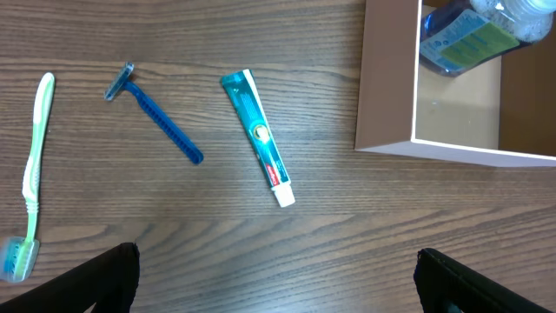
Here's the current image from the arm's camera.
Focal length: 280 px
Query: What's the left-right, up-down, front-back correction to get the jaws on the toothpaste tube at (238,83)?
A. right 41 millimetres, then up 14 millimetres, then forward 220 millimetres
B. left 41 millimetres, then up 14 millimetres, then forward 220 millimetres
Result: B
Query: Give the lateral move that would center the gripper on the box at (475,117).
A. right 237 millimetres
B. left 237 millimetres
Result: A
Query: I need to point straight at the blue razor at (122,83). How much left/right, how much up/down?
A. left 149 millimetres, then up 17 millimetres
B. right 149 millimetres, then up 17 millimetres
Result: A
Query: Hey, is the pale green toothbrush at (20,248) within 690 millimetres of your fingertips right now?
A. No
B. Yes
Result: B
Query: What forward advance puts the fingertips level with the box at (475,117)?
A. 147 millimetres
B. 85 millimetres
C. 253 millimetres
D. 49 millimetres
Result: C
Query: Report the depth value at the blue razor at (122,83).
A. 269 millimetres
B. 380 millimetres
C. 538 millimetres
D. 190 millimetres
Result: A
